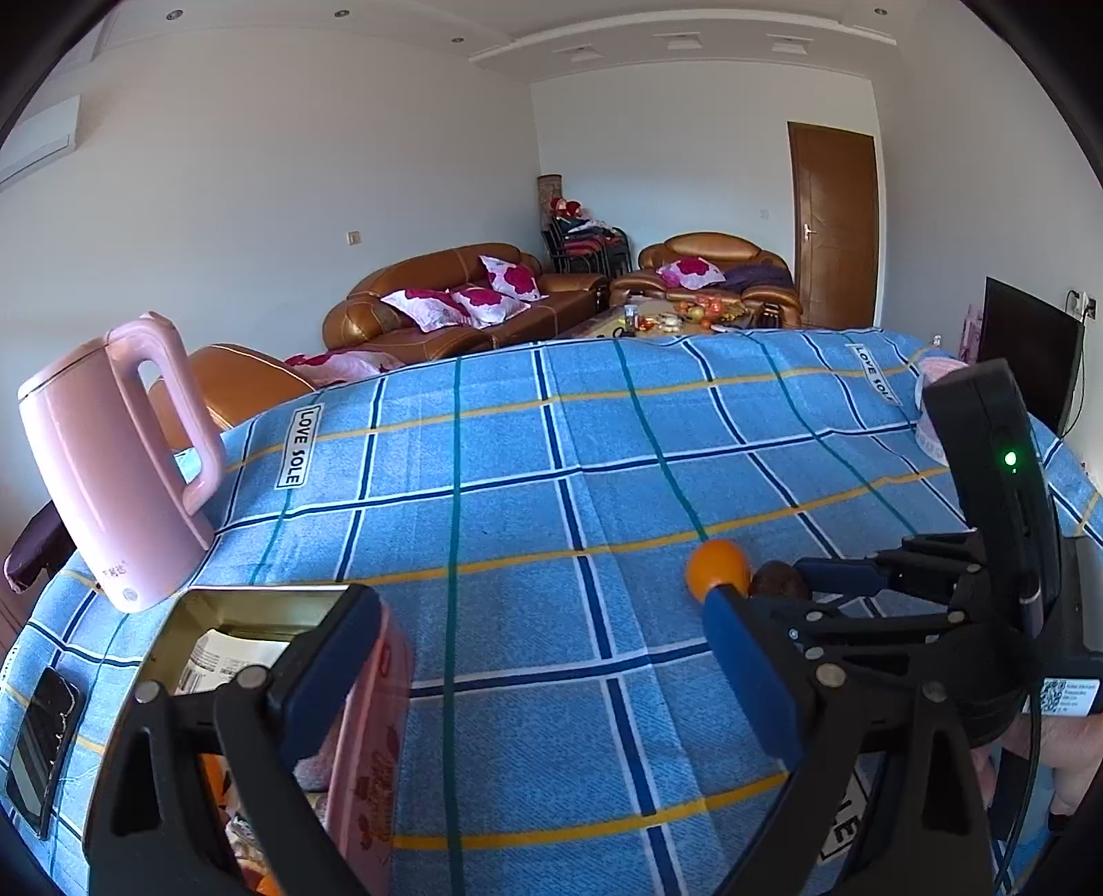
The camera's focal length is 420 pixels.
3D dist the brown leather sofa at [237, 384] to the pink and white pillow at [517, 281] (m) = 2.362
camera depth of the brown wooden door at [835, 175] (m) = 2.439
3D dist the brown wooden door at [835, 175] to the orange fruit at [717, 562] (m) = 4.473
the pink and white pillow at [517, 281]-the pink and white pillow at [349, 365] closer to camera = pink and white pillow at [349, 365]
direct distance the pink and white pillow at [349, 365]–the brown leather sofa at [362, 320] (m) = 0.988
